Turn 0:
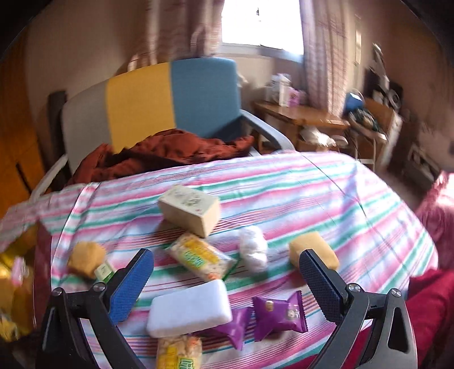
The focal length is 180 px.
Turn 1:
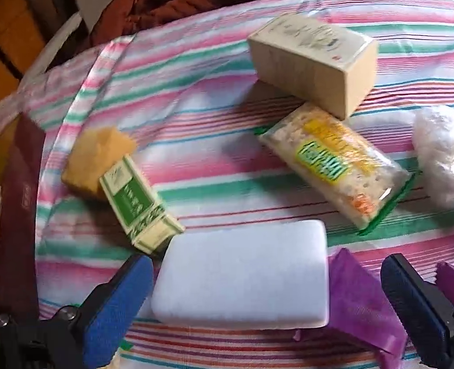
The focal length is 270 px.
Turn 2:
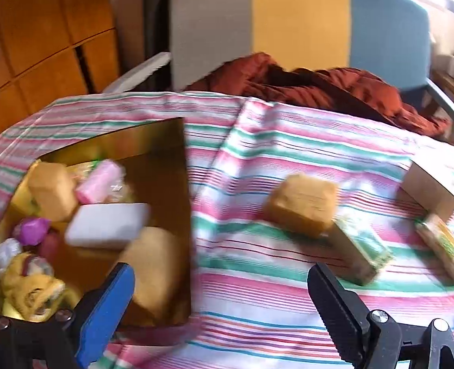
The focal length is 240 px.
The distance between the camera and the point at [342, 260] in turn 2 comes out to 22 centimetres.
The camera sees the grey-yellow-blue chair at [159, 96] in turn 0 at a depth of 77 centimetres.
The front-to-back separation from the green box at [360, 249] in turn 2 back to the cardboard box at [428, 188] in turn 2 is 5 centimetres.
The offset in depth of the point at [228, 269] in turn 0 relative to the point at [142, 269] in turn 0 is 13 centimetres.
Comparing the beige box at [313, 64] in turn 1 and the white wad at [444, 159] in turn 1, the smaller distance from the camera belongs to the white wad.
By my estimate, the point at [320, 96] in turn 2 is 52 centimetres from the camera.
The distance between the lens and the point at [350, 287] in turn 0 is 6 centimetres.
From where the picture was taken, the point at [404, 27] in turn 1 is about 23 centimetres away.
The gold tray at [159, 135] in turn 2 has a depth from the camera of 35 centimetres.
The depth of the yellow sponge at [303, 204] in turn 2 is 24 centimetres.
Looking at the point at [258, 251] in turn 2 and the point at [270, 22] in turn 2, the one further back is the point at [270, 22] in turn 2.
